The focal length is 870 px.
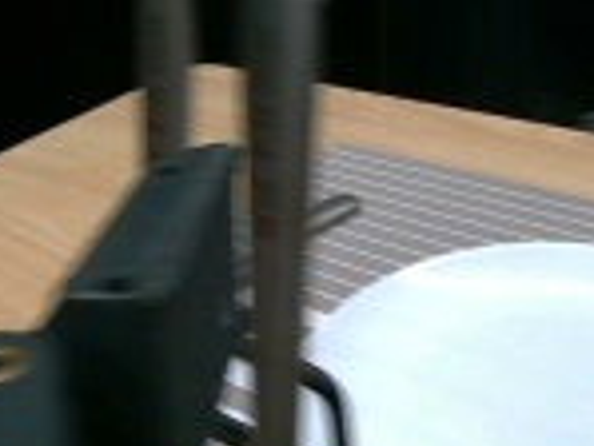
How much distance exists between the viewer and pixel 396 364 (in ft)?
1.145

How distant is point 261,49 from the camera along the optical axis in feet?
0.386

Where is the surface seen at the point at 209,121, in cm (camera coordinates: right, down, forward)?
(-5.9, -7.1, 60.0)

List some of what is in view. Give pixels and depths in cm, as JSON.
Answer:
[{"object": "plate", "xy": [524, 432], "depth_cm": 31.3}]

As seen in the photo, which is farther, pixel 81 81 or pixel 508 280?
pixel 81 81

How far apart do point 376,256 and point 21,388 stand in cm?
37.0

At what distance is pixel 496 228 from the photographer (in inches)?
17.32

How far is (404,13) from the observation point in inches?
59.29

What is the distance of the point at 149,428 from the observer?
0.074 m

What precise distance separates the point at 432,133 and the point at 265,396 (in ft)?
1.417

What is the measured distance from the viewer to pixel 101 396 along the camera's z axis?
74 mm

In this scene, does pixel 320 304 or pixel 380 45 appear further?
pixel 380 45

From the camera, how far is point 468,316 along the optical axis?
14.54 inches

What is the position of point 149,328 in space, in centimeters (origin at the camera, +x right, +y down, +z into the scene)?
(-1.2, 0.8, 7.2)

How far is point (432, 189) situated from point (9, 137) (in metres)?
1.095

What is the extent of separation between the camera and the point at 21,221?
19.80 inches

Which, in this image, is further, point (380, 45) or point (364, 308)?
point (380, 45)

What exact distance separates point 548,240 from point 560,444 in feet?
0.462
